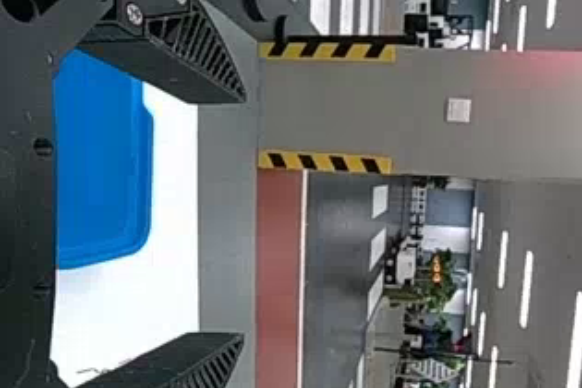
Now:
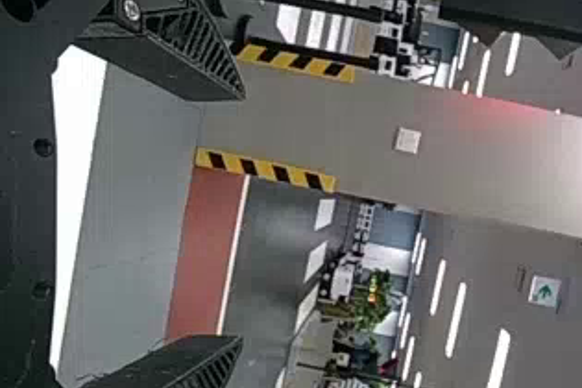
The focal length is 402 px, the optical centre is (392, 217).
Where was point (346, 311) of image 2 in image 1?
[413, 294]
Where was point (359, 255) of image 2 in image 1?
[418, 238]
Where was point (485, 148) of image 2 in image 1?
[540, 105]
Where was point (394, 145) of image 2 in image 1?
[445, 116]
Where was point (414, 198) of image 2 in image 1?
[474, 168]
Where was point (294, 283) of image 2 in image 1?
[361, 272]
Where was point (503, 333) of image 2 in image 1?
[581, 297]
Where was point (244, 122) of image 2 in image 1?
[297, 119]
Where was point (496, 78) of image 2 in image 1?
[536, 34]
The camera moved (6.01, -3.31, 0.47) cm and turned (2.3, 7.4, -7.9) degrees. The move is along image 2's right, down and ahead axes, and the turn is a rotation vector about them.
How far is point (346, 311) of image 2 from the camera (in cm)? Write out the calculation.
Same point in image 1: (413, 294)
Lens distortion: small
Corrected for the turn = (413, 294) rotated by (-2.3, -7.4, 7.9) degrees = (349, 310)
Shift in x = 349 - 346 = 3 px, too small to triangulate
Depth ~ 703.7 cm
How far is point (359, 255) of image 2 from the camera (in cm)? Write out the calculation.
Same point in image 1: (418, 238)
Lens distortion: small
Corrected for the turn = (418, 238) rotated by (-2.3, -7.4, 7.9) degrees = (362, 254)
Shift in x = 362 - 359 = 3 px, too small to triangulate
Depth ~ 716.7 cm
